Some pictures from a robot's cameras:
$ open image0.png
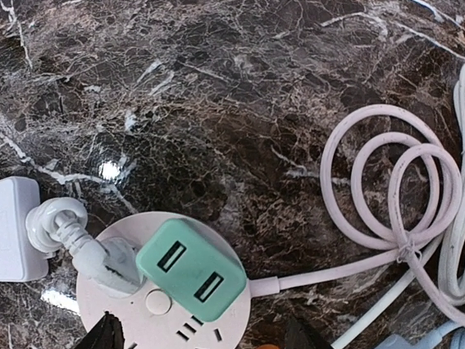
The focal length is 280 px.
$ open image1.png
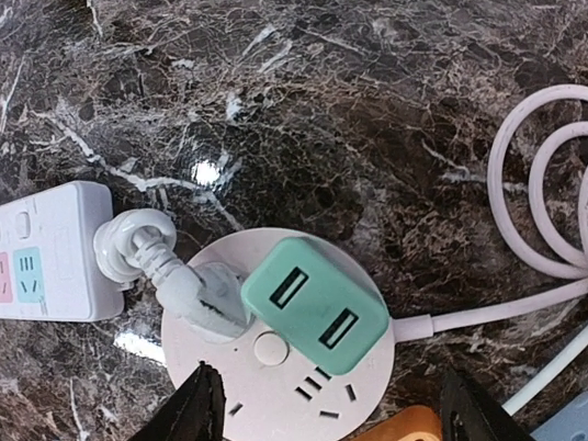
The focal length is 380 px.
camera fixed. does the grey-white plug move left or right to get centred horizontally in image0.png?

Right.

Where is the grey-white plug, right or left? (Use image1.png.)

Left.

